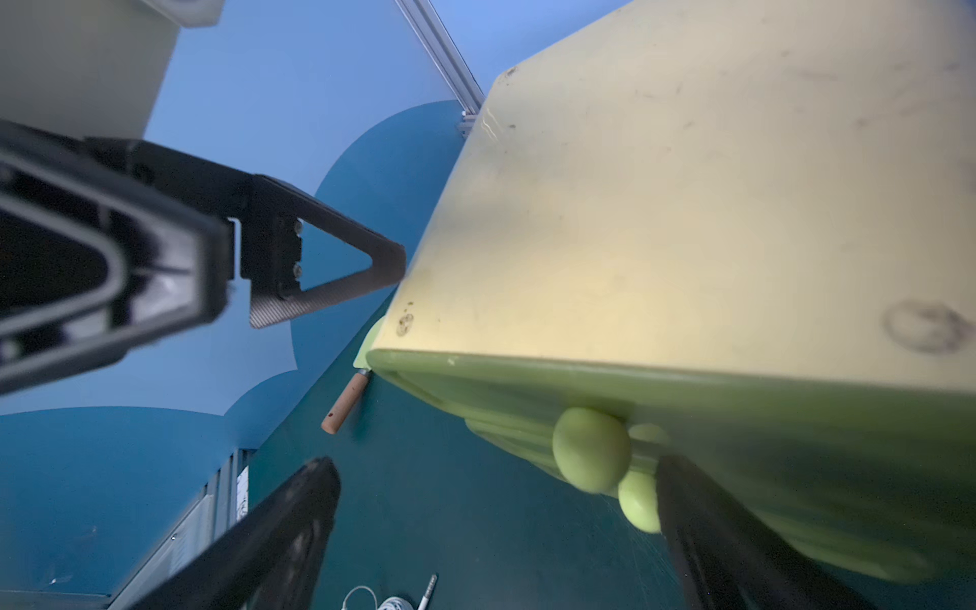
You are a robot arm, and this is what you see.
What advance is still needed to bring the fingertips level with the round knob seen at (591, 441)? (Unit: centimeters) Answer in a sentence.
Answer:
The gripper's remaining advance to be level with the round knob seen at (591, 441) is 1.2cm.
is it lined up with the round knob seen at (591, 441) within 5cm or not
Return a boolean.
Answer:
true
